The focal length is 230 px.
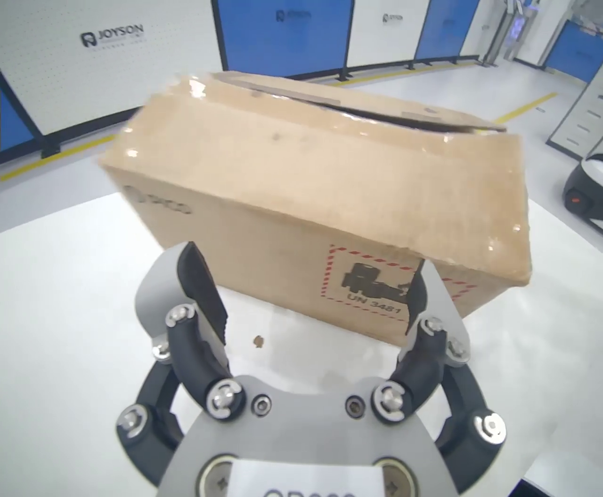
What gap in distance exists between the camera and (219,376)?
6.9 centimetres

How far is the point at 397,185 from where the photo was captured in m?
0.159

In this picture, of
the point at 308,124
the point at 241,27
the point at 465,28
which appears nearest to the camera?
the point at 308,124

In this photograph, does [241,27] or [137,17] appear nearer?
[137,17]

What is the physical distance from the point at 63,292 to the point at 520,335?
588 mm

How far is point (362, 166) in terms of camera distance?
0.166 meters

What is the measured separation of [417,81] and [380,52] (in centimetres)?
55.8

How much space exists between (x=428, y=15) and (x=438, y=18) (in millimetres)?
230

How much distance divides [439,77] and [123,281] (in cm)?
389.7

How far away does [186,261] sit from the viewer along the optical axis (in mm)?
100

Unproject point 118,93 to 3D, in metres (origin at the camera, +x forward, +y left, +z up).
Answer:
(1.556, 1.386, 1.146)

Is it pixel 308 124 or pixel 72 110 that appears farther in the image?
pixel 72 110

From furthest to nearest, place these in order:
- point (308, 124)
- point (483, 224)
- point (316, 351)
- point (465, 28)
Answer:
point (465, 28)
point (316, 351)
point (308, 124)
point (483, 224)

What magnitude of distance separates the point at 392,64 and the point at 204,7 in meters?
2.382

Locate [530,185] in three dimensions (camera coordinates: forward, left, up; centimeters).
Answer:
(150.1, -160.2, 45.3)

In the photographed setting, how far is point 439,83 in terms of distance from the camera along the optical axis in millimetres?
2636

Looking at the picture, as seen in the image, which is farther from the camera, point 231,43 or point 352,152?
point 231,43

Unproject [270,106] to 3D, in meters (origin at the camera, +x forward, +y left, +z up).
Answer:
(0.190, 0.030, 0.122)

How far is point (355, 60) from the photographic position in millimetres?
2504

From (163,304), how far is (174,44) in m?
2.333

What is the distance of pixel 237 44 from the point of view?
1810 millimetres

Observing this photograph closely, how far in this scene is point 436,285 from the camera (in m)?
0.101

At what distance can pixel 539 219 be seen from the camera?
0.390 m
